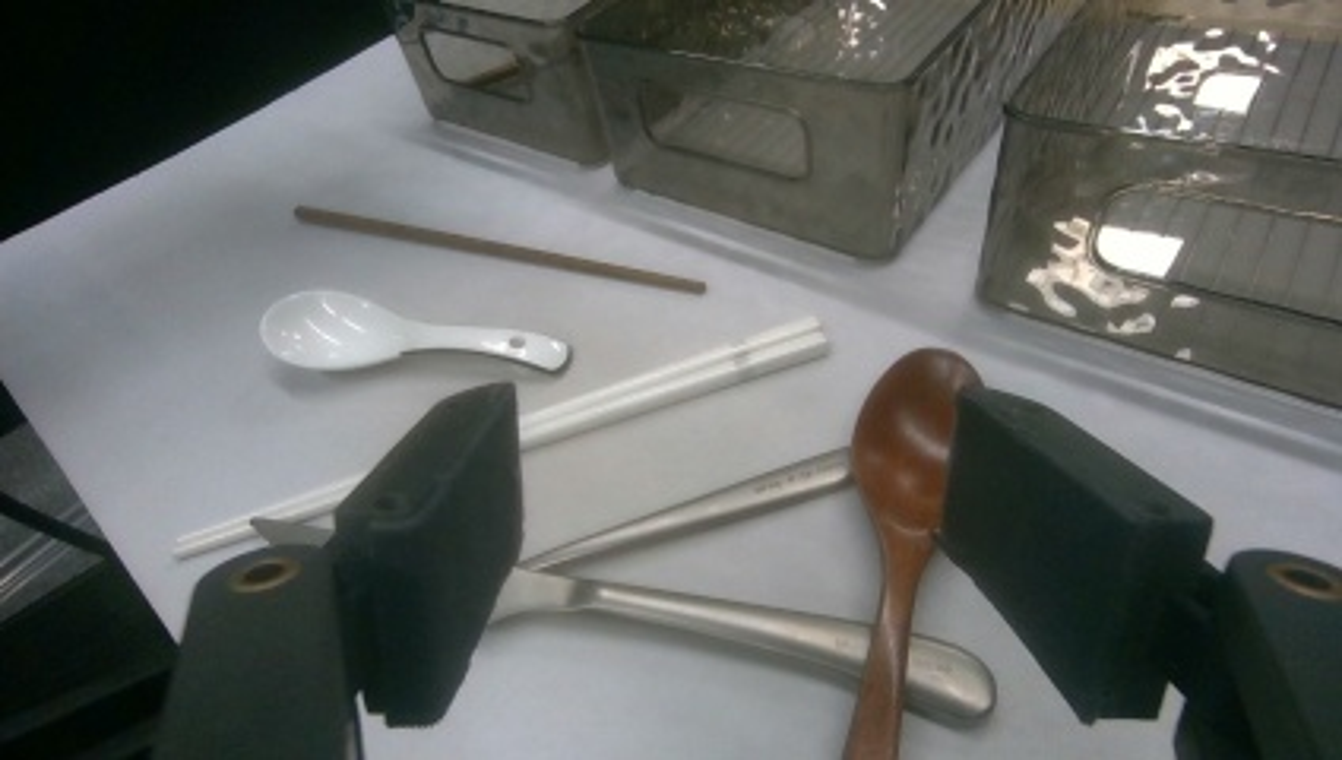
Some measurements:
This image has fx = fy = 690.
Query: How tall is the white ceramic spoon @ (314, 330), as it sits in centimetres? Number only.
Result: 1.9
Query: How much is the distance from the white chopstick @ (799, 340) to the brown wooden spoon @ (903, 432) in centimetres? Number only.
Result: 6.6
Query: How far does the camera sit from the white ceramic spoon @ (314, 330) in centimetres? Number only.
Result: 29.4
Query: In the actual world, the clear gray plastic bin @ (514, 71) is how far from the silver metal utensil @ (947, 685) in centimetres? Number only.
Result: 33.0
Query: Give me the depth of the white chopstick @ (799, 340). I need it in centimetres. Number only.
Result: 26.0
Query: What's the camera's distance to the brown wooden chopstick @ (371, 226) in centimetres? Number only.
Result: 36.6
